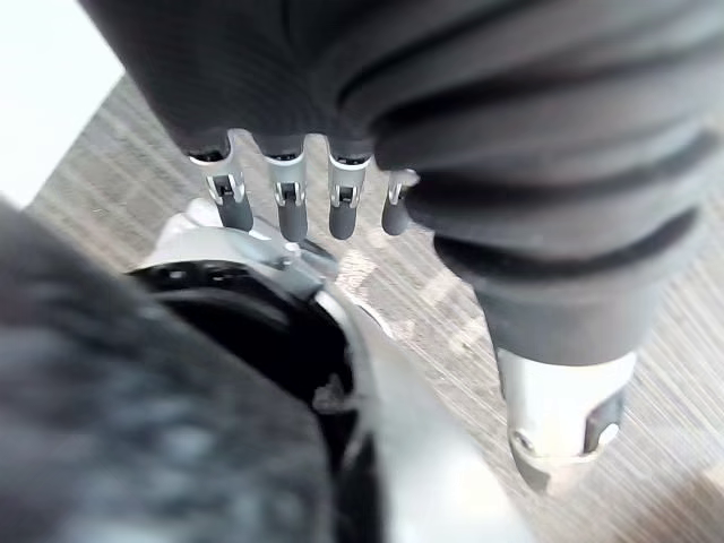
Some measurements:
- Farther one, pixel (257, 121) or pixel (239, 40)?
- pixel (257, 121)
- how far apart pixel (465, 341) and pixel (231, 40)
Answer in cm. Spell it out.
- seventy-six centimetres
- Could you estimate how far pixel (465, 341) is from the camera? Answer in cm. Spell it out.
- seventy-six centimetres
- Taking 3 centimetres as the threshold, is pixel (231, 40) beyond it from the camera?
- yes
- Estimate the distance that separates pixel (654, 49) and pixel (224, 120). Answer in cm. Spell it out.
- nine centimetres
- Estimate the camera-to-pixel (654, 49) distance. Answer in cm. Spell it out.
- four centimetres
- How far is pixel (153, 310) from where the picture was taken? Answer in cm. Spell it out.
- eight centimetres
